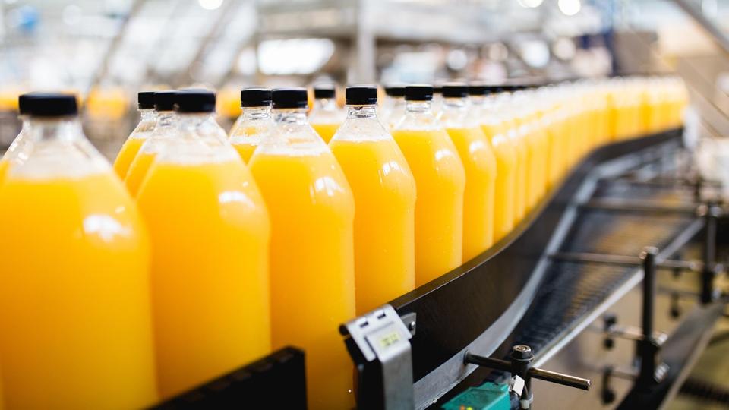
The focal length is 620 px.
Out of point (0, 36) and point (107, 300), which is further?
point (0, 36)

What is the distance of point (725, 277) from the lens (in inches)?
148

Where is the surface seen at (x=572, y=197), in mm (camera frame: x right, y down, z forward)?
(713, -25, 2119)

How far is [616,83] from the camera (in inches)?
116

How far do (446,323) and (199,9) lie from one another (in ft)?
36.6

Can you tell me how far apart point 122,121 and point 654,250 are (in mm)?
3462

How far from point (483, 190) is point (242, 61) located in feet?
21.4

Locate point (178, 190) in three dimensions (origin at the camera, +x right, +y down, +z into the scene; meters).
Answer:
(-0.18, -0.01, 0.60)

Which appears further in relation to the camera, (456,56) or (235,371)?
(456,56)

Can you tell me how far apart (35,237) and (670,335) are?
2.15 m

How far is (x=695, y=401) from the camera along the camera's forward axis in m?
2.66

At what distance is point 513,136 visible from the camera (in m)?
1.32

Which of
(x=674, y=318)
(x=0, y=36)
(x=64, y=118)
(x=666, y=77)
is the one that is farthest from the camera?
(x=0, y=36)

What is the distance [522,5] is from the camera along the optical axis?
5.38 m

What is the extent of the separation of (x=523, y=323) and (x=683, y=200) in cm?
169

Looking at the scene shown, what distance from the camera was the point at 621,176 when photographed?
255 centimetres

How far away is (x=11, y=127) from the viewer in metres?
3.99

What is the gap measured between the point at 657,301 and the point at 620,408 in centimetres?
54

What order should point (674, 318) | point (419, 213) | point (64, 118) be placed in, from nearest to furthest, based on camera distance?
1. point (64, 118)
2. point (419, 213)
3. point (674, 318)

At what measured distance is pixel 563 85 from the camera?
220 cm

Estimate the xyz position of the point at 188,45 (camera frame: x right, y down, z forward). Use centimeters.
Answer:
(-274, -249, 965)

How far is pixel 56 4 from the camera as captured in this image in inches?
423
